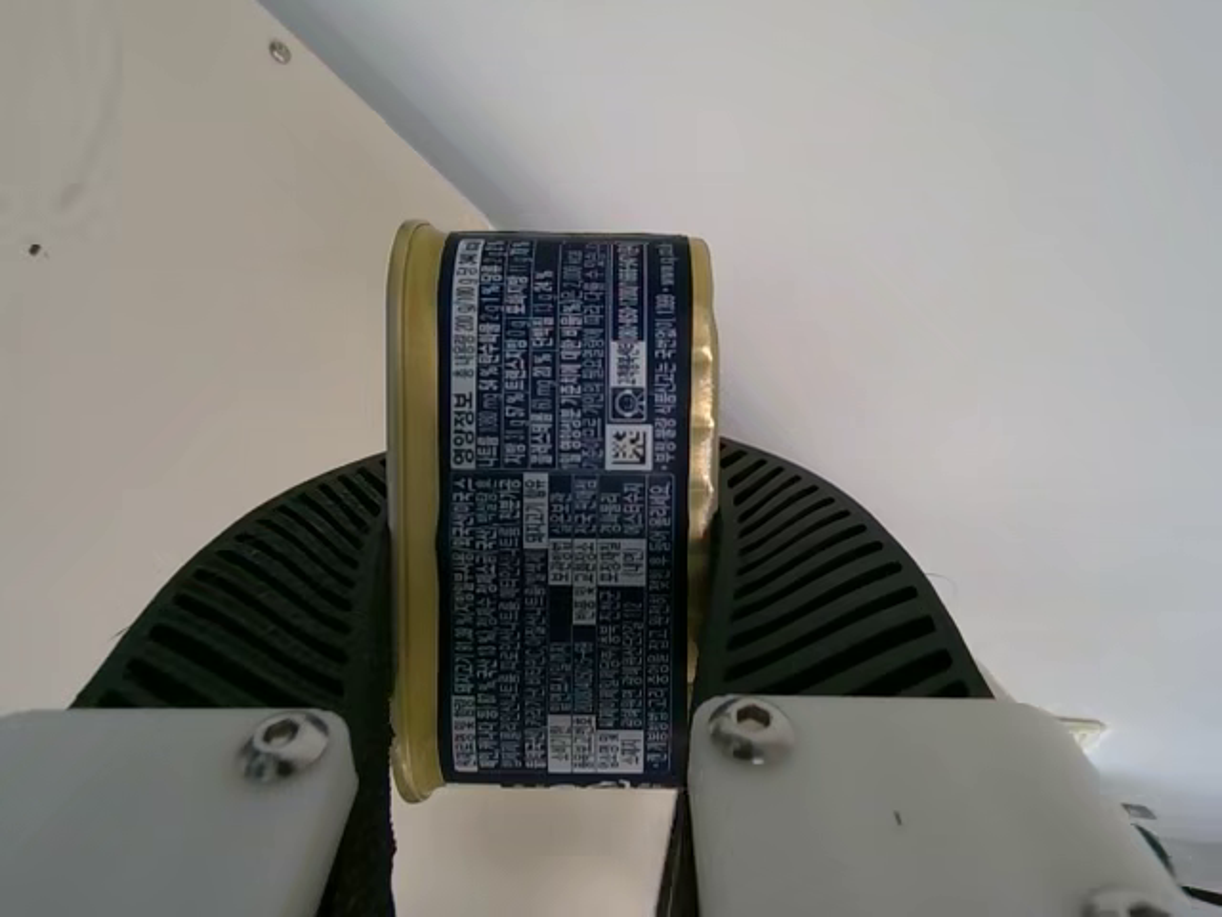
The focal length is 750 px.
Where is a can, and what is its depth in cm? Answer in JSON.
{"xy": [554, 358], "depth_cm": 10.5}
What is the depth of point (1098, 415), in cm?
73.2
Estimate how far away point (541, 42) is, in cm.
53.3
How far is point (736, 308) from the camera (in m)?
0.729
